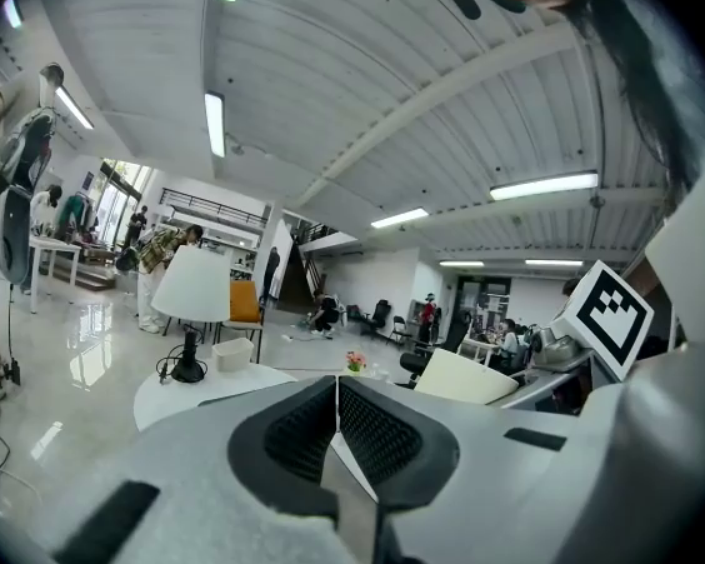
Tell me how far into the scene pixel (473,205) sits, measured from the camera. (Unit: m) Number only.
2.77
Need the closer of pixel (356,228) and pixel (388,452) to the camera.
pixel (388,452)
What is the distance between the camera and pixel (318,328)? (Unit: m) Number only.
3.88
